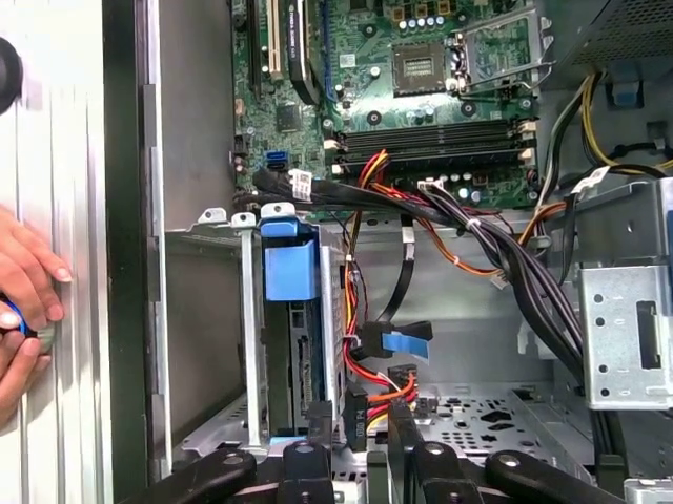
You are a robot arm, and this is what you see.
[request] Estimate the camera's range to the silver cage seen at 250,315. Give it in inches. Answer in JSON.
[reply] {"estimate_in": 8.2}
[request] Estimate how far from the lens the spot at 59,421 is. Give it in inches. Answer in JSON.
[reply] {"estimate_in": 15.6}
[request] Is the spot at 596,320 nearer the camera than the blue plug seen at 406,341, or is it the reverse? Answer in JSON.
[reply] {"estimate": "blue plug seen at 406,341"}
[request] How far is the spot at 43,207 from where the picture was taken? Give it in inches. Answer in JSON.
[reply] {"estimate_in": 16.0}
